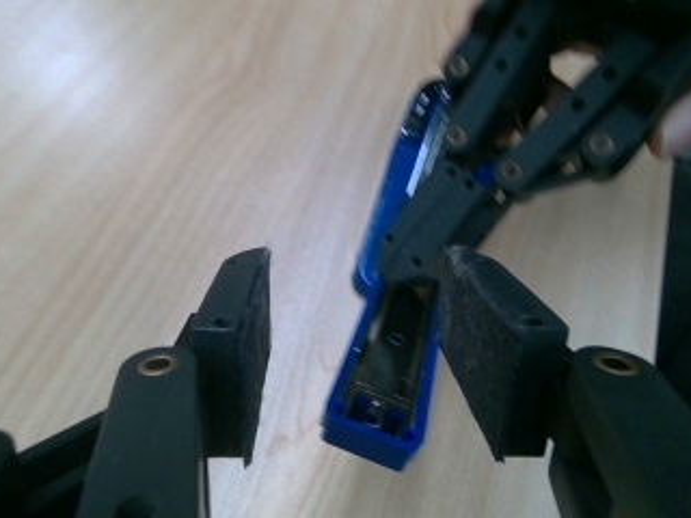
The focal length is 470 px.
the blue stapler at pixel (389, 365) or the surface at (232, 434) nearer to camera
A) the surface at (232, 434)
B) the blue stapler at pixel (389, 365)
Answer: A)
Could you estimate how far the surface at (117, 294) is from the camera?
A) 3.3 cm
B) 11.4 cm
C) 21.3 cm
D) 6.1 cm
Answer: C)
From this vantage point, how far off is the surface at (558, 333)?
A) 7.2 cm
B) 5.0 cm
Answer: A)
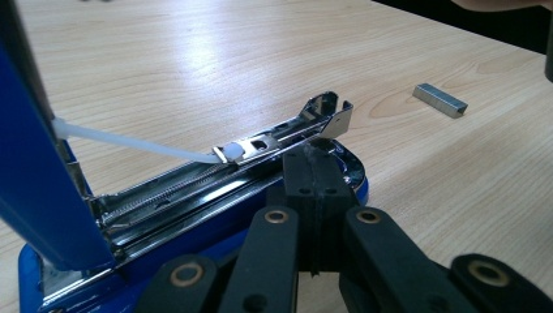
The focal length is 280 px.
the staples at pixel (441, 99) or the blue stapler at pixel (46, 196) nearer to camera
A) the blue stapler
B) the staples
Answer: A)
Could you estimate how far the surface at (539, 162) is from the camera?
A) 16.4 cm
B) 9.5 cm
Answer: A)
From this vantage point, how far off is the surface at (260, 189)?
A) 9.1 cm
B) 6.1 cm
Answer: A)
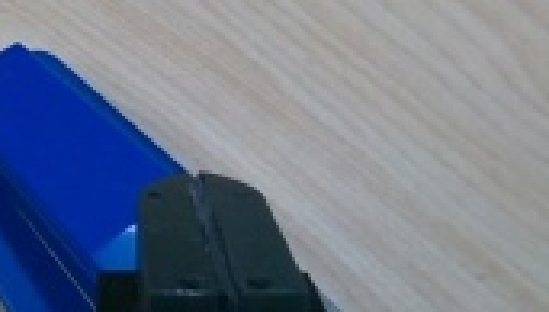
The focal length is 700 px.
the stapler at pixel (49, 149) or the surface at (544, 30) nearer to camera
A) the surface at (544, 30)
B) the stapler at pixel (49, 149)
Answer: B)
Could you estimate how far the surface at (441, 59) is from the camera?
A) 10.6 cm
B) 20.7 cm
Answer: B)
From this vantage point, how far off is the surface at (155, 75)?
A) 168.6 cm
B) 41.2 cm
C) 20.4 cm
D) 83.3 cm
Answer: C)
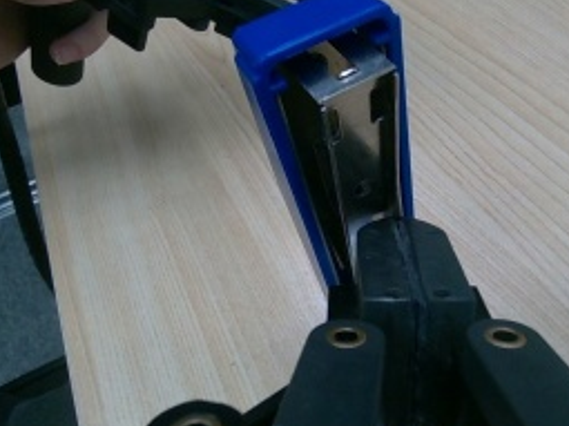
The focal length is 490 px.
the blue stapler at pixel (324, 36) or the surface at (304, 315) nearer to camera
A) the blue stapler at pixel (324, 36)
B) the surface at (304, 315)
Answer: A)
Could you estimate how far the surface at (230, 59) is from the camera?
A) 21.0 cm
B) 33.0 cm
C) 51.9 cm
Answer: B)
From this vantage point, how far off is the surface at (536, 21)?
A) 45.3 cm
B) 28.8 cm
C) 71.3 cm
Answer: B)
